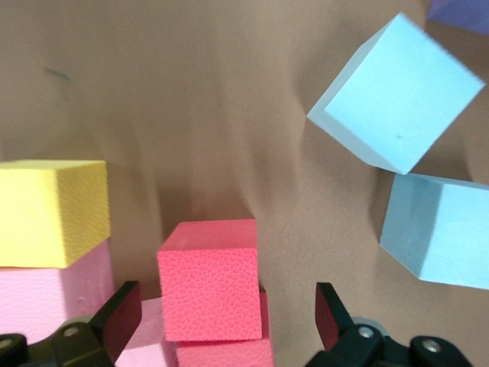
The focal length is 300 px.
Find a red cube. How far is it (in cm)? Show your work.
Location: (208, 279)
Edge pixels: (161, 285), (257, 278)
Apparent size = sqrt((257 - 161)^2 + (285 - 278)^2) = 96 px
Actual size ≈ 5.4 cm
Depth = focal length * actual size / apparent size = 300 * 5.4 / 96 = 16.9 cm
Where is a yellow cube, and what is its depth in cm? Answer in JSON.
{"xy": [53, 212], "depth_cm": 17.1}
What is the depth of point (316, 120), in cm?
20.4
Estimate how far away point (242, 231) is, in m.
0.198
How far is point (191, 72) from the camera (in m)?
0.214
